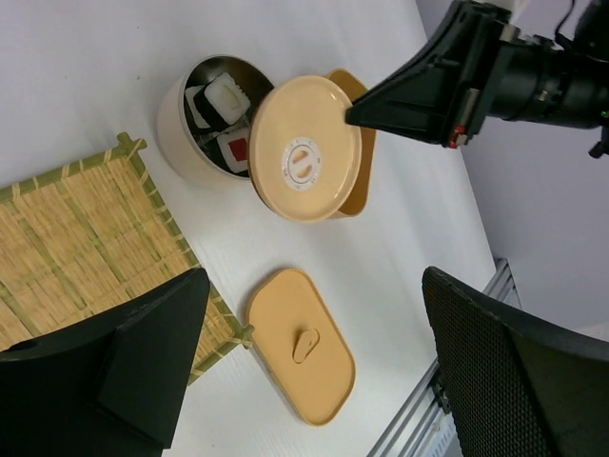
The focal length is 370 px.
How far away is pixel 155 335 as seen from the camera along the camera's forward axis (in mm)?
103

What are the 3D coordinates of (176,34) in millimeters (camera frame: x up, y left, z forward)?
(196, 134, 372)

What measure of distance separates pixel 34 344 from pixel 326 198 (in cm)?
25.7

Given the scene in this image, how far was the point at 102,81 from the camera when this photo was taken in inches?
12.60

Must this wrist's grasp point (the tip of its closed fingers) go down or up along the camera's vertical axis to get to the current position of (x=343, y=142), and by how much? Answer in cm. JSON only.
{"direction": "up", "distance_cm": 9.3}

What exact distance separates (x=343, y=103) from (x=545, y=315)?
827 mm

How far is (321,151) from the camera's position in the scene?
304mm

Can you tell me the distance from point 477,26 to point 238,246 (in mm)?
284

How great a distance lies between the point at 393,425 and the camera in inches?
20.82

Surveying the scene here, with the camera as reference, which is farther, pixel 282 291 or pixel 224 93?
pixel 282 291

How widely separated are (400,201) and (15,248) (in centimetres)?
49.6

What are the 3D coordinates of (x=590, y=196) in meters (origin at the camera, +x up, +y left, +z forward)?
(0.062, -0.536, 0.701)

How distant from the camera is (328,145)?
30.9cm

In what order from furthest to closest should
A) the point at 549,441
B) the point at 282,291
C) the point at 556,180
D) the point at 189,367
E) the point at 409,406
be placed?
the point at 556,180
the point at 409,406
the point at 282,291
the point at 189,367
the point at 549,441

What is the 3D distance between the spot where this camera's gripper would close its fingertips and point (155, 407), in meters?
0.071

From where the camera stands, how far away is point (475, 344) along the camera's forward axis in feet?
0.324

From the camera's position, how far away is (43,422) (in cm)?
6.4

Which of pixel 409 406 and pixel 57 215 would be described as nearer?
pixel 57 215

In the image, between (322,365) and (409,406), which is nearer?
(322,365)

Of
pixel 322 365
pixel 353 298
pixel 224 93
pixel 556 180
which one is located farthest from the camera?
pixel 556 180

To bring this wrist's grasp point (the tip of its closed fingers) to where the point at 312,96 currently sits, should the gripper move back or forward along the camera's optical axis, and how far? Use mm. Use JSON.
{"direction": "forward", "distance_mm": 135}

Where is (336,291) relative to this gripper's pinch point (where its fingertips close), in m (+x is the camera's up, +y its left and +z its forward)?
(-0.062, -0.034, 0.333)

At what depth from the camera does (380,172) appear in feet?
1.887

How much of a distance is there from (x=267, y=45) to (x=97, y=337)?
446 mm

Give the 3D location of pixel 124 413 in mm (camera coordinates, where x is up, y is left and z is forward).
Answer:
(-44, 44, 87)

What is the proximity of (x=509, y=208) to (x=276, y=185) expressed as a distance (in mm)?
702

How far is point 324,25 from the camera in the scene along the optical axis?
1.727 ft
